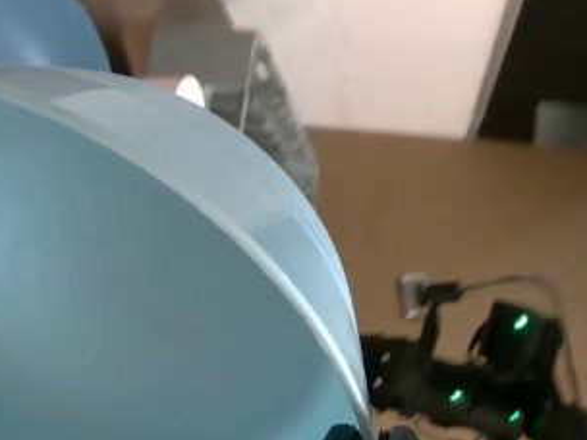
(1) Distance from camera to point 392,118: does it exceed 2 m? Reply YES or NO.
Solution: NO.
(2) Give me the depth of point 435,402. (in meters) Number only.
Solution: 0.55
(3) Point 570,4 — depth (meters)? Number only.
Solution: 0.74
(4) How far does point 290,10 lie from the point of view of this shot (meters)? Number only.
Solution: 0.83
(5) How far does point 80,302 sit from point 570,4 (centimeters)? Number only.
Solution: 76
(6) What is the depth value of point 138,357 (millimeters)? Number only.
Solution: 157
